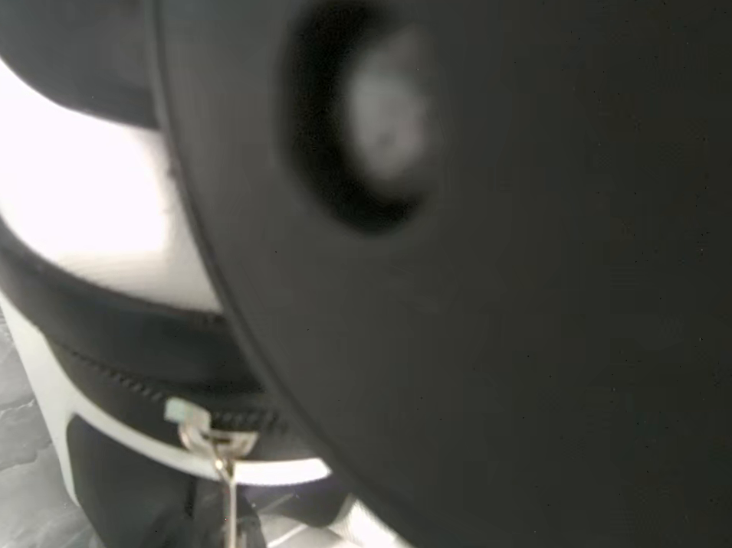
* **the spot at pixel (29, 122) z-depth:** 0.064 metres
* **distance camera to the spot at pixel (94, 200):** 0.069 metres
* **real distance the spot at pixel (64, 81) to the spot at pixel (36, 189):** 0.017 metres
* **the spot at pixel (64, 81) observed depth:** 0.061 metres
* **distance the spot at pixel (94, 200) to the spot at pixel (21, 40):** 0.022 metres
